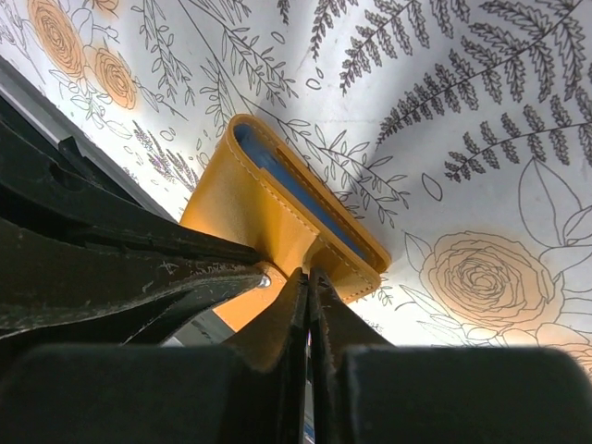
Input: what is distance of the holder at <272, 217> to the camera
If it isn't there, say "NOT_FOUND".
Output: Approx. 5.7 inches.
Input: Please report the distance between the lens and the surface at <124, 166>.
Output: Approx. 8.9 inches.
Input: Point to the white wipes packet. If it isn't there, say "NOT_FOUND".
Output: NOT_FOUND
